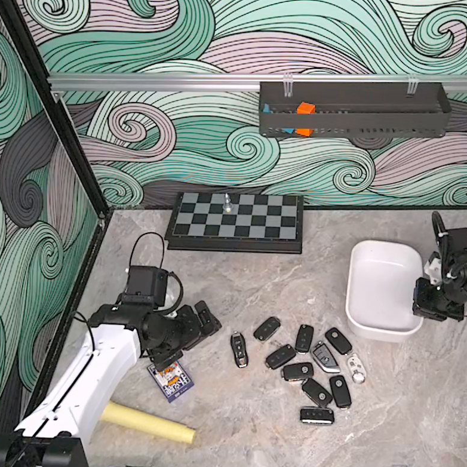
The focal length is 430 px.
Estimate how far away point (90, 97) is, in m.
1.012
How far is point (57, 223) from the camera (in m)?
1.063
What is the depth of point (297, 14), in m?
0.873
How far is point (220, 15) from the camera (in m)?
0.880
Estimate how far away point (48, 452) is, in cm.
41.3
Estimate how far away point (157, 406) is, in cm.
87.7
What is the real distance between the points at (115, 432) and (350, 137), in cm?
85.7
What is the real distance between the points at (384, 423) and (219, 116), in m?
0.784
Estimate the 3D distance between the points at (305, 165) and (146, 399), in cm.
68.9
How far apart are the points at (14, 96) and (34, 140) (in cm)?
10.3
